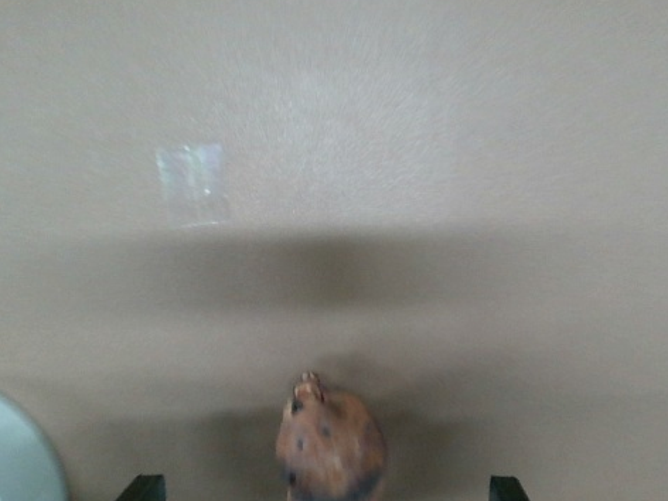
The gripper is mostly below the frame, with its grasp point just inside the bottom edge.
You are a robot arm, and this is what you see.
Question: The gripper tips — how far from the lion statue?
Answer: approx. 1.5cm

